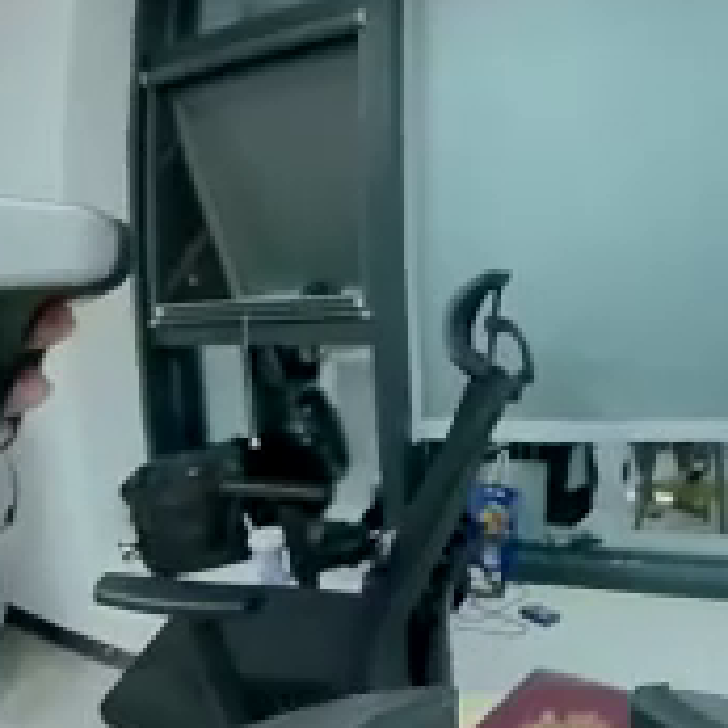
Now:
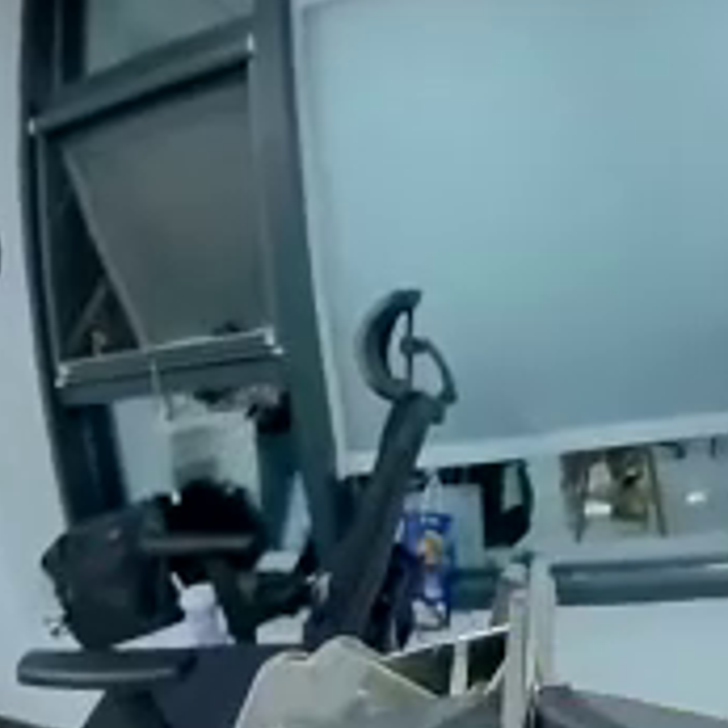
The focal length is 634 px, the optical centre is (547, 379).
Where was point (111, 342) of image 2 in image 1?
[206, 290]
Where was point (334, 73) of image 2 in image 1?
[441, 51]
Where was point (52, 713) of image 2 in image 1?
[119, 633]
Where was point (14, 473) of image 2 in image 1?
[102, 409]
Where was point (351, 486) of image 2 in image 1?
[423, 449]
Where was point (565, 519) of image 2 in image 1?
[627, 506]
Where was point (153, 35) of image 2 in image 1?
[267, 0]
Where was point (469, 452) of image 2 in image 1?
[541, 430]
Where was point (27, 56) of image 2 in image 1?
[142, 11]
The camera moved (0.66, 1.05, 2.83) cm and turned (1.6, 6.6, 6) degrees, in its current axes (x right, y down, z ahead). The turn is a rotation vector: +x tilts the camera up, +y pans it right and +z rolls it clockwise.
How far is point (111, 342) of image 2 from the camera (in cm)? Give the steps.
In image 1: (206, 290)
Lens distortion: too large to triangulate
Depth by eye ≈ 173.2 cm
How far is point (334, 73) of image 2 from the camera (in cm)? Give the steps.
In image 1: (441, 51)
Lens distortion: too large to triangulate
Depth by eye ≈ 148.6 cm
